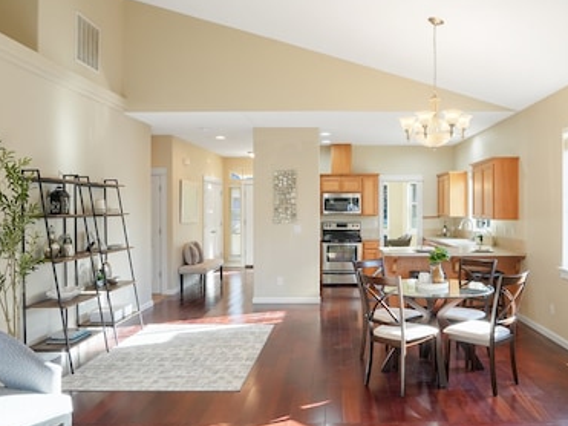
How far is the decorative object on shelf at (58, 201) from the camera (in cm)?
426.2
